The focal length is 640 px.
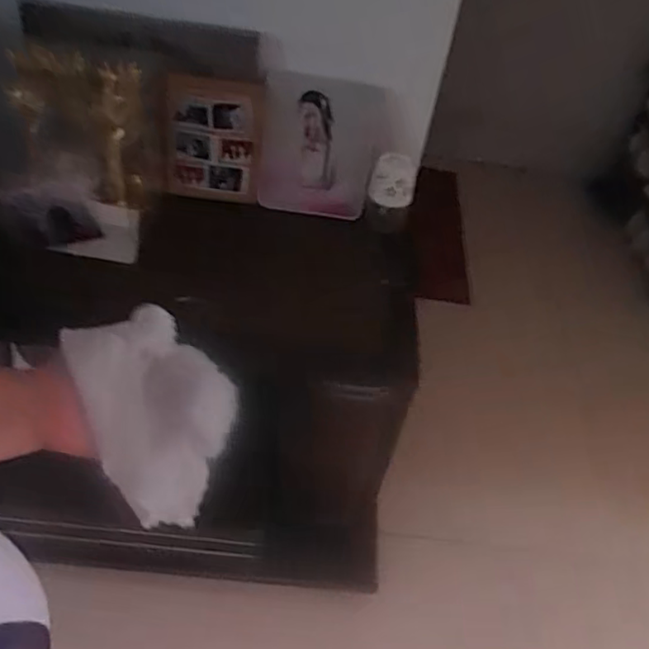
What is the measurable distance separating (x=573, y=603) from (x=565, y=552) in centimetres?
10.3

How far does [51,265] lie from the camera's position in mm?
1031

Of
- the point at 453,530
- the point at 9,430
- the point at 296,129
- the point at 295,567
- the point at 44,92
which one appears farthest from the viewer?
the point at 453,530

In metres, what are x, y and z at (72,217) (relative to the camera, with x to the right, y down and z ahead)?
(-0.386, -0.163, 0.971)

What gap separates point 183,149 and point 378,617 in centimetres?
101.5

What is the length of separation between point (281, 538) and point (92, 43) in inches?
37.32

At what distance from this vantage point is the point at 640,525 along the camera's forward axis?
1.48 m

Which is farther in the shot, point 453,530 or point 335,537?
point 453,530

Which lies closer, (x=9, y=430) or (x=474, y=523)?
(x=9, y=430)

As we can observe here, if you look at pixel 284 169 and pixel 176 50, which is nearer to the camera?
pixel 176 50

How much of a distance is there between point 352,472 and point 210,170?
0.62 meters

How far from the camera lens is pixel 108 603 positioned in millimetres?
1262

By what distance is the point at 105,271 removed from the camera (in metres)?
1.03

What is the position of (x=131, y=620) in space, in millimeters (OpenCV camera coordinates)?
(-381, 585, 1256)

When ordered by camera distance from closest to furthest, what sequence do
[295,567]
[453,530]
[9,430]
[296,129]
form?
[9,430] < [296,129] < [295,567] < [453,530]

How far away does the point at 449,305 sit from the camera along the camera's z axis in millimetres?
2021

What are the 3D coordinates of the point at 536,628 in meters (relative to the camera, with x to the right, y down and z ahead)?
(0.441, 0.633, 1.321)

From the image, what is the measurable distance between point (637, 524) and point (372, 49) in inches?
47.59

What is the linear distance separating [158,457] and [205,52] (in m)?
0.77

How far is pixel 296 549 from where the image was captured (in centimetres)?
122.3

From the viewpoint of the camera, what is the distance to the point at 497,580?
54.29 inches

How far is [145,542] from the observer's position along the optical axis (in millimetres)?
1177

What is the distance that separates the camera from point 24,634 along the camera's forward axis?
293mm
